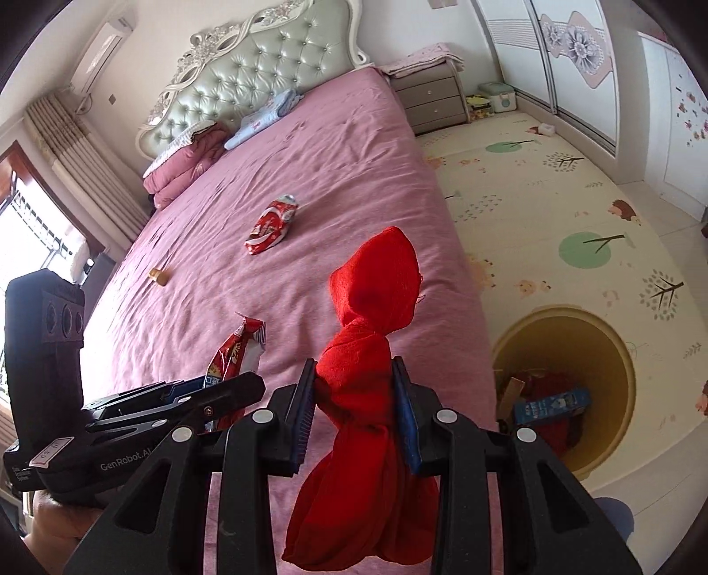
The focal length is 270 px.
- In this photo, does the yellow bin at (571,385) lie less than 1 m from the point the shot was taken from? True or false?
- true
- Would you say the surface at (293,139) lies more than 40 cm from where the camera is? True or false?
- true
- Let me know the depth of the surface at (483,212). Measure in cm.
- 89.8 cm
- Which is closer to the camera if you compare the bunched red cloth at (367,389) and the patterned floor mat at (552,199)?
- the bunched red cloth
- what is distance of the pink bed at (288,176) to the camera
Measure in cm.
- 48.8 cm
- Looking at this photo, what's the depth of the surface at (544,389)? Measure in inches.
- 18.9 in
